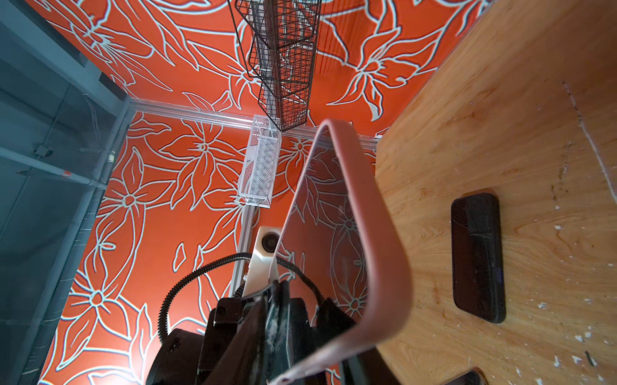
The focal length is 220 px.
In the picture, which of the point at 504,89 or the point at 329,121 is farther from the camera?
the point at 504,89

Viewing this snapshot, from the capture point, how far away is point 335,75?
57.5 cm

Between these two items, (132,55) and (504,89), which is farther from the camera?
(132,55)

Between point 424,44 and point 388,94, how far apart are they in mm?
156

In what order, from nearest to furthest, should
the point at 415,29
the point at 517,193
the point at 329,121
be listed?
the point at 329,121 → the point at 517,193 → the point at 415,29

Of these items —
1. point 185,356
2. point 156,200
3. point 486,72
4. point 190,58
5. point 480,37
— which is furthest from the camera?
point 156,200

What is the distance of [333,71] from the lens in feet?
1.851

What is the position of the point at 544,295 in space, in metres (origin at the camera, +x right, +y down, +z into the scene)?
(0.243, 0.102, 0.216)

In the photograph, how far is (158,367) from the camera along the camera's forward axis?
0.202 metres

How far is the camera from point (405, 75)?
537mm

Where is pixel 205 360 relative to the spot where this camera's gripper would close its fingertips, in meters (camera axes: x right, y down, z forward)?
(-0.071, 0.072, 0.067)

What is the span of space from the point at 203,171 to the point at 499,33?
82.0cm

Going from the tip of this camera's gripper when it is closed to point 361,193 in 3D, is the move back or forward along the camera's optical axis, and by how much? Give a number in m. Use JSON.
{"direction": "back", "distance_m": 0.034}

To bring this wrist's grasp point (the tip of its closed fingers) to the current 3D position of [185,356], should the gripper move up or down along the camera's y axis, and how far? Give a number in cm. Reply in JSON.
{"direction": "down", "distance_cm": 10.8}

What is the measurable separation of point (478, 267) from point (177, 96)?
91.4cm

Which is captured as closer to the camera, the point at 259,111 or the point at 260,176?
the point at 260,176

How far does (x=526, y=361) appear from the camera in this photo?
0.735 feet

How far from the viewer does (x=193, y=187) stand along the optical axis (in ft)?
2.542

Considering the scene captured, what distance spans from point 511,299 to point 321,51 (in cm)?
53.4

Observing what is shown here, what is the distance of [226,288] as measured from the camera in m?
0.696

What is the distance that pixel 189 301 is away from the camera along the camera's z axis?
684 millimetres

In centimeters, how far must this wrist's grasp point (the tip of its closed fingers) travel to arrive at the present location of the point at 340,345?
4.1

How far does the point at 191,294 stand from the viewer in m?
0.689

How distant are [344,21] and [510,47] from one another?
0.281m

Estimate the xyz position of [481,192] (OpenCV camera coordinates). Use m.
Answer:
(0.258, 0.009, 0.310)

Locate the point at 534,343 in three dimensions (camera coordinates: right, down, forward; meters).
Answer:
(0.236, 0.149, 0.219)

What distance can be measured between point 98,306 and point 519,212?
1.029 metres
